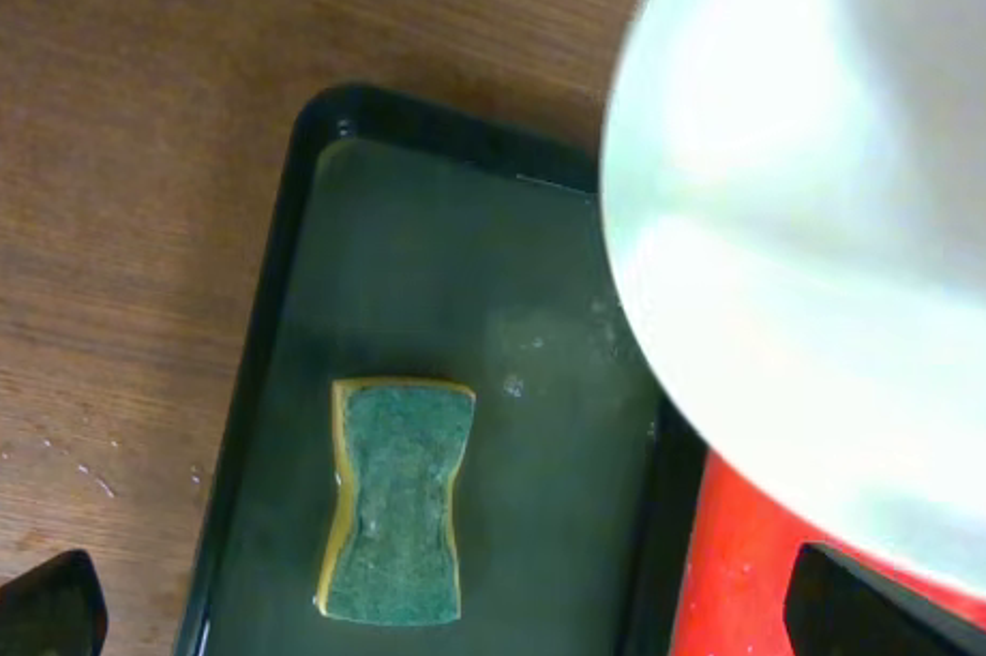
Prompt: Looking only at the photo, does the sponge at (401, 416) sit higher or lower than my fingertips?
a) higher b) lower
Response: a

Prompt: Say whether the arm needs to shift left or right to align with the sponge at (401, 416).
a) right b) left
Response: b

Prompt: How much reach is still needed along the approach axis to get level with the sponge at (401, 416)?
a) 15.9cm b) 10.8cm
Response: a

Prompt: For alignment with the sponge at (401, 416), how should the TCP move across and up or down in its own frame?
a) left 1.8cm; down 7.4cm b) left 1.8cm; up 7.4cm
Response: a

